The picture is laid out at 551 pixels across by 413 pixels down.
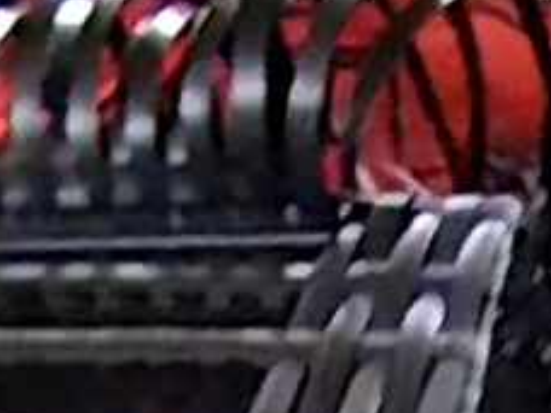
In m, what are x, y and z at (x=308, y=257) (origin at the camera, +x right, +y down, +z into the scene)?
(0.009, 0.014, 0.471)

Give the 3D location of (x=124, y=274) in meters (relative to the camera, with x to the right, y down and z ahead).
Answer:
(-0.041, 0.018, 0.473)

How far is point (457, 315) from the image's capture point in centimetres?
42.6

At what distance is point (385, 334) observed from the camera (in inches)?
16.82

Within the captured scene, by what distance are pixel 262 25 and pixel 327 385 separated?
0.107 meters

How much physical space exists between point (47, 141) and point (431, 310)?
5.20 inches

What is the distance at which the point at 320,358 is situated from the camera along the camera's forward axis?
1.391 ft

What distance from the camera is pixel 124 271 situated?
1.554 feet

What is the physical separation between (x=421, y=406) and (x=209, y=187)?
0.348 ft

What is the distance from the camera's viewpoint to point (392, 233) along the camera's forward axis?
458mm

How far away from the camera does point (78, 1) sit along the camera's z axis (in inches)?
21.21

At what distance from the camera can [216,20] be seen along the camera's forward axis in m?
0.477

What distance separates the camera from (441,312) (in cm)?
42.7

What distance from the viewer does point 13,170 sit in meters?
0.502

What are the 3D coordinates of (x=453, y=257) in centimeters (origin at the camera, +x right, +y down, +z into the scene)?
(4.6, 1.3, 44.7)
